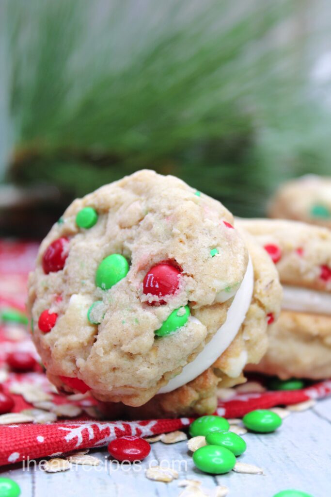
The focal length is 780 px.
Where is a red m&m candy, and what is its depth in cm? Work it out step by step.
Pixel: (129, 448)
Endpoints: (108, 448), (149, 449)
Apparent size = sqrt((149 - 108)^2 + (449 - 448)^2) = 41 px
Real size: about 1.2 cm
Distance from the camera = focal length * real size / apparent size = 780 * 1.2 / 41 = 22.8 cm
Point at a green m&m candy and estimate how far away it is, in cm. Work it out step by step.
Pixel: (213, 459)
Endpoints: (193, 456), (235, 462)
Apparent size = sqrt((235 - 193)^2 + (462 - 456)^2) = 42 px
Real size: about 1.2 cm
Distance from the camera = focal length * real size / apparent size = 780 * 1.2 / 42 = 22.3 cm
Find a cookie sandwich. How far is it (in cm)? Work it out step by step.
Pixel: (149, 295)
Endpoints: (36, 268), (266, 327)
Apparent size = sqrt((266 - 36)^2 + (327 - 268)^2) = 237 px
Real size: about 7.6 cm
Distance from the camera = focal length * real size / apparent size = 780 * 7.6 / 237 = 25.0 cm
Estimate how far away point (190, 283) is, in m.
0.238
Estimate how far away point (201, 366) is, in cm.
25.0
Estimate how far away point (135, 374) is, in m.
0.237
